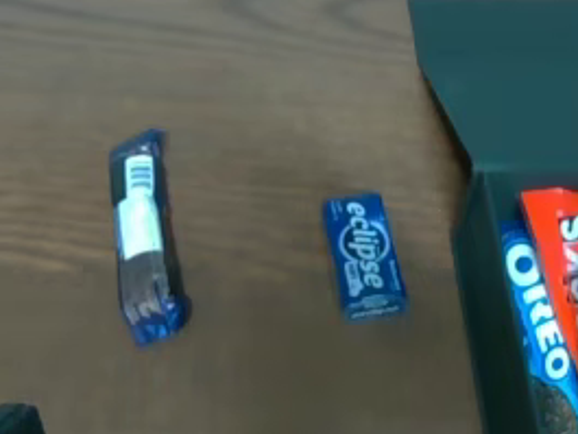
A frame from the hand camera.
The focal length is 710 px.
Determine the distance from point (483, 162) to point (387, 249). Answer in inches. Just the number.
3.2
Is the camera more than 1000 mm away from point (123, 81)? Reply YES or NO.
NO
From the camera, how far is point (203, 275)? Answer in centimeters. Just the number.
45.0
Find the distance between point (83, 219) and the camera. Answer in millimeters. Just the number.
474
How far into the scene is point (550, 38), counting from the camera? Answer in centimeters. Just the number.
56.2
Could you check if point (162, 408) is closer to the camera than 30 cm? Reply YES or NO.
NO
